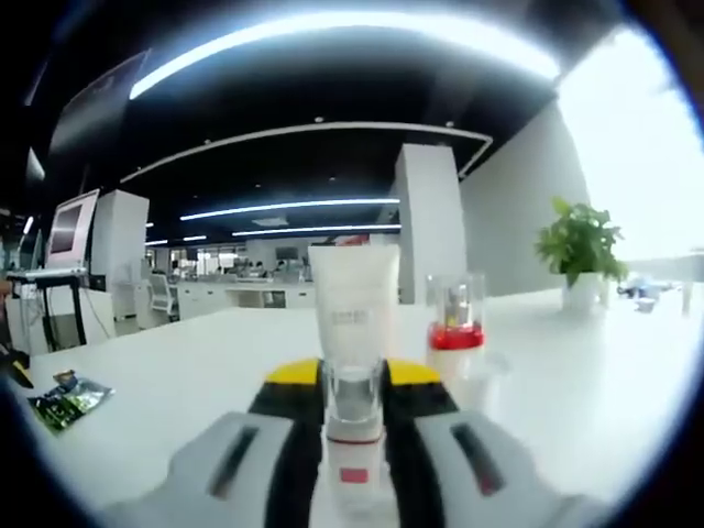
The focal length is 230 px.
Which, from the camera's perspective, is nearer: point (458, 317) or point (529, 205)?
point (458, 317)

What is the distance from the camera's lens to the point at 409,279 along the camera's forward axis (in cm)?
285.3

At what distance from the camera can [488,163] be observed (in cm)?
274.3

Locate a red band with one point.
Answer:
[457, 339]

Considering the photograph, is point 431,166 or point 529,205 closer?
point 529,205

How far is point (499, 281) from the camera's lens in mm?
2643

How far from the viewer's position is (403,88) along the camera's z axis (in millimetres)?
1865

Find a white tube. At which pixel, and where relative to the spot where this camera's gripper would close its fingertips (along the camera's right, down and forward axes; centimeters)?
(354,306), offset (-0.9, -2.9, 0.7)

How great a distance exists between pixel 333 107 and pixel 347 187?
2.18 meters

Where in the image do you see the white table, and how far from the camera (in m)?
(209, 363), 0.358 m

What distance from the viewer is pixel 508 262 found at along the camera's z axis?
96.90 inches

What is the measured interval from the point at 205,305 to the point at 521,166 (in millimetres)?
4247

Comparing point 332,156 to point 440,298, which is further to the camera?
point 332,156

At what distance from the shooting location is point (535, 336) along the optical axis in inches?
15.36

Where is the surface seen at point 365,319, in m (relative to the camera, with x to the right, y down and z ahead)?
(0.009, 0.035, 0.135)

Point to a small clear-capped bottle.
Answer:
(353,405)

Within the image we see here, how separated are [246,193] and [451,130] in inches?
154.23

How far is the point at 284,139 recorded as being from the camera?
108.75 inches

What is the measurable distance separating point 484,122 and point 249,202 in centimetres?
459.7

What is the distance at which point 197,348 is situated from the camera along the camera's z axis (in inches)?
17.00

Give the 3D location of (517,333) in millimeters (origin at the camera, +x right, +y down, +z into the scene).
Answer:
(408, 177, 438)

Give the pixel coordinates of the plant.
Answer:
(578,251)
